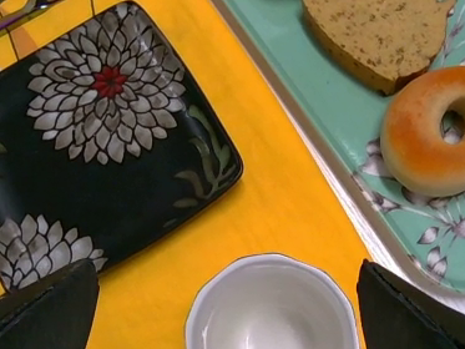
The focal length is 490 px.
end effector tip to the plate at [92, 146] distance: 272 mm
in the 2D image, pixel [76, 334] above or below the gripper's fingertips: below
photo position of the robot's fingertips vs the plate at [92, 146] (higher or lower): lower
